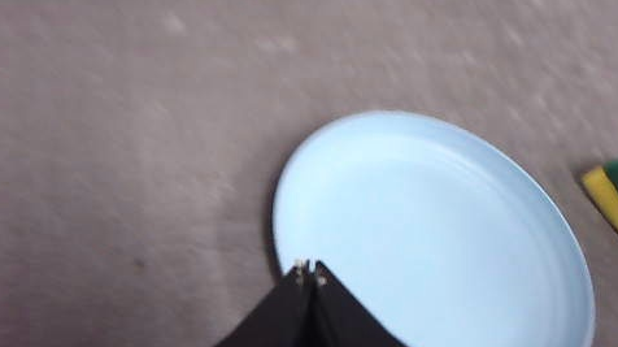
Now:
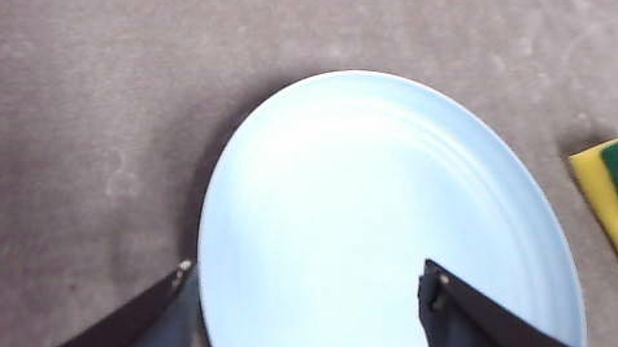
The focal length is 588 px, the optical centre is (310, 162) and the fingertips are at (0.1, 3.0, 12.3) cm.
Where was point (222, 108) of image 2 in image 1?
[289, 143]
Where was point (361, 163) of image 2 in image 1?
[396, 181]
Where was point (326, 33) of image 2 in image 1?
[368, 96]
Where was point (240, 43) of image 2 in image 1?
[303, 105]
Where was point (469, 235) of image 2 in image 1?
[491, 235]
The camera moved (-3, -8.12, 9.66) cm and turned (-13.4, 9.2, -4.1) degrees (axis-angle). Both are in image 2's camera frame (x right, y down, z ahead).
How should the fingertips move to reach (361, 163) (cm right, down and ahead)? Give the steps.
In image 1: (396, 181)
Lens distortion: small
Without the rotation = (396, 181) rotated by (13.4, -9.2, 4.1) degrees = (305, 45)
Disparity in y = 45 - 163 = -118 px
Pixels from centre = 45 - 162 = -117 px
Depth = (focal length * move down - pixels from centre * move ahead) / disparity = (588 * (-8.12) - (-117) * 9.66) / (-118) = (-4774.56 - (-1130.22)) / (-118) = -3644.34 / (-118) = 30.9 cm
Right of the camera = (x - centre x) * depth / focal length = (361 - 310) * 30.9 / 588 = 2.7 cm
Down from the camera = (y - centre y) * depth / focal length = (163 - 162) * 30.9 / 588 = 0.1 cm
From the fingertips = (right, down, depth) - fingertips = (2.7, 0.1, 30.9) - (0.1, 3.0, 12.3) = (2.6, -2.9, 18.6) cm
Between the fingers? no
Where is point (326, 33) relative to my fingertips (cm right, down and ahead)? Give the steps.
In image 1: (368, 96)
Lens distortion: small
Without the rotation = (368, 96) rotated by (13.4, -9.2, 4.1) degrees = (284, -48)
Disparity in y = -48 - 33 = -81 px
Pixels from centre = -48 - 162 = -210 px
Depth = (focal length * move down - pixels from centre * move ahead) / disparity = (588 * (-8.12) - (-210) * 9.66) / (-81) = (-4774.56 - (-2028.6)) / (-81) = -2745.96 / (-81) = 33.9 cm
Right of the camera = (x - centre x) * depth / focal length = (326 - 310) * 33.9 / 588 = 0.9 cm
Down from the camera = (y - centre y) * depth / focal length = (33 - 162) * 33.9 / 588 = -7.4 cm
From the fingertips = (right, down, depth) - fingertips = (0.9, -7.4, 33.9) - (0.1, 3.0, 12.3) = (0.8, -10.4, 21.6) cm
Between the fingers? no
